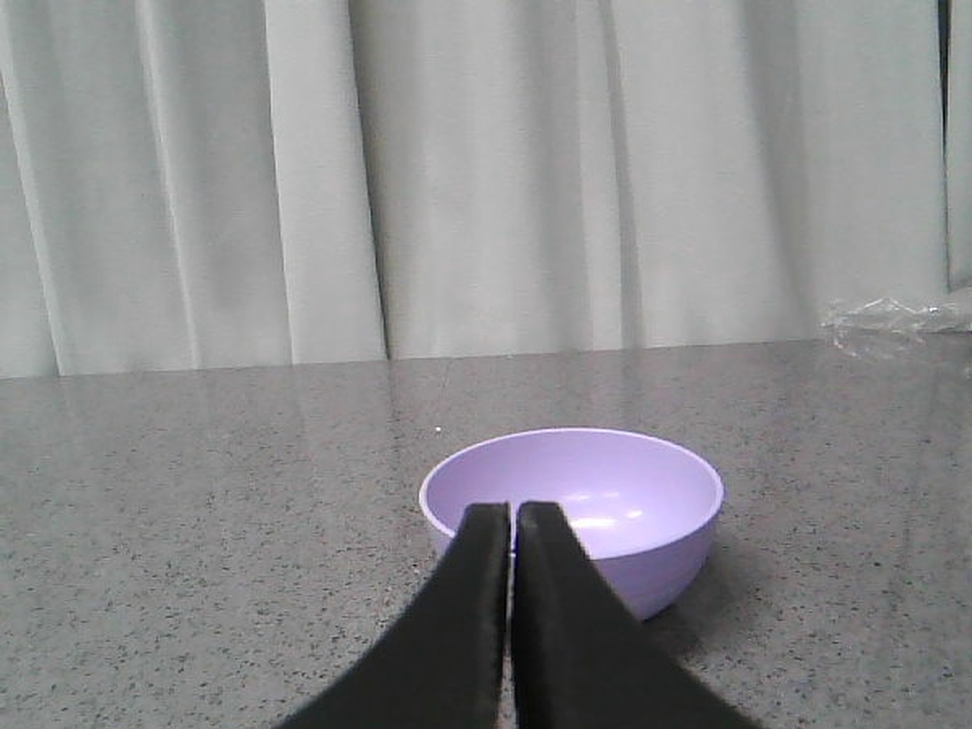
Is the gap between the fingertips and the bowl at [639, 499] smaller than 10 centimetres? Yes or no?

no

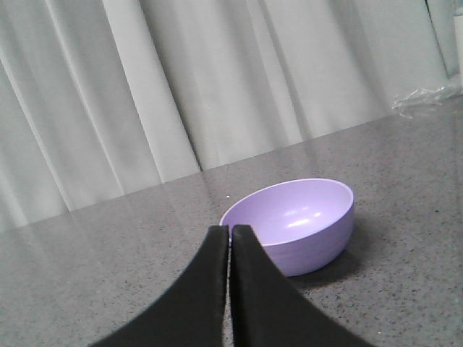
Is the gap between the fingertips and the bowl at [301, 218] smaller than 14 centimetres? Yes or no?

no

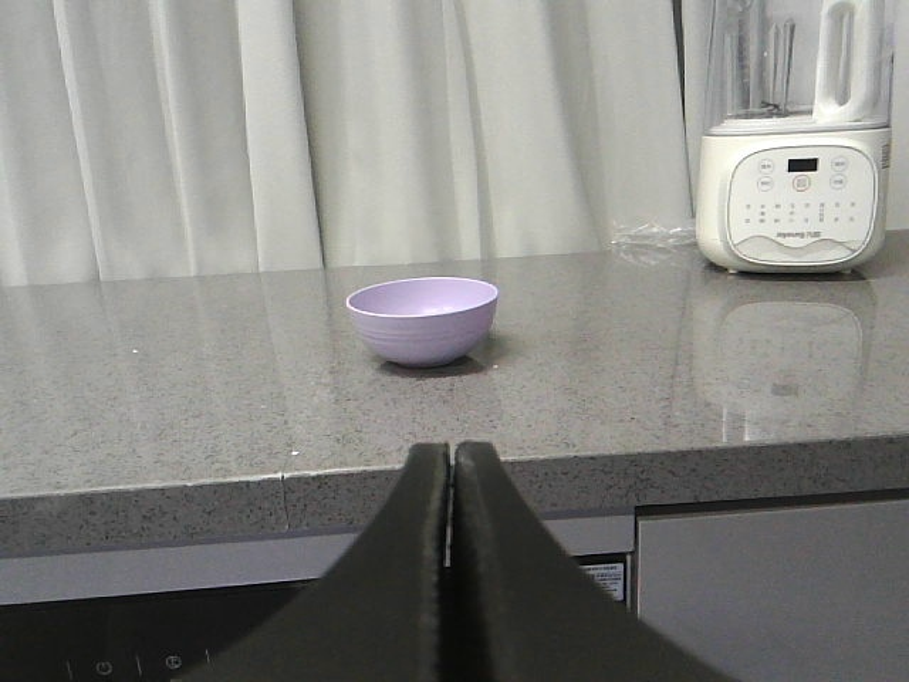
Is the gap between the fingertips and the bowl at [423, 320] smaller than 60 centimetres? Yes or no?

yes

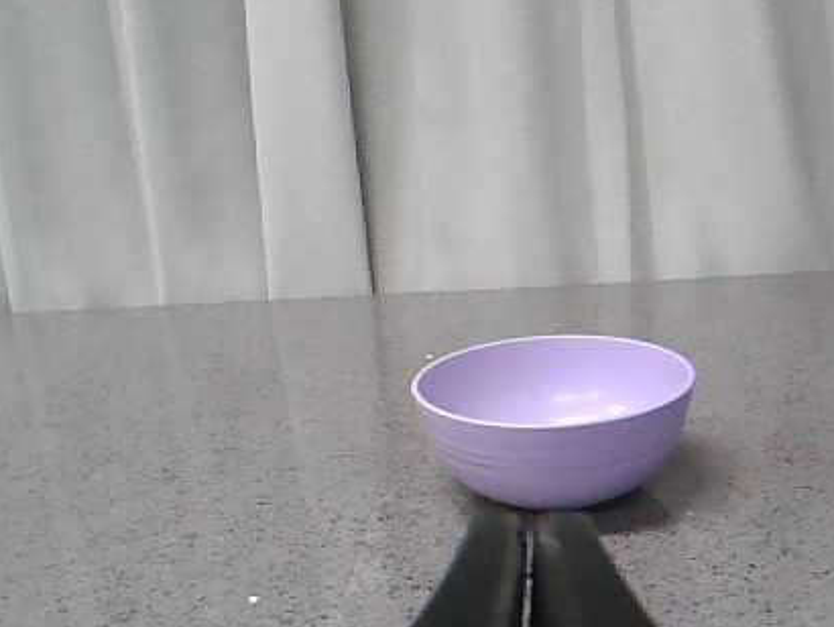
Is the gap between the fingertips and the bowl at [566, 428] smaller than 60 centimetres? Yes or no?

yes

